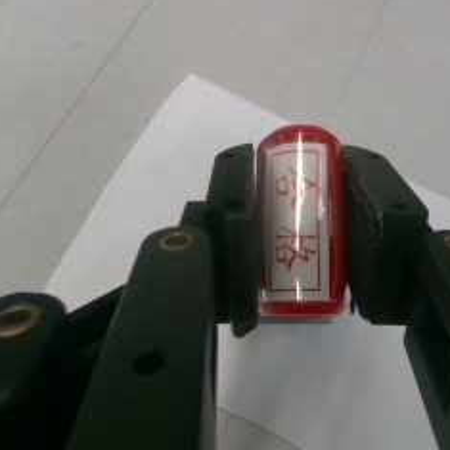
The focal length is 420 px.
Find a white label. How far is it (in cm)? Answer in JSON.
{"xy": [297, 223], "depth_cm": 10.1}
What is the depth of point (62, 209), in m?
0.148
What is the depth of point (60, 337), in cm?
6.1
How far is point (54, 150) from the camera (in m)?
0.154
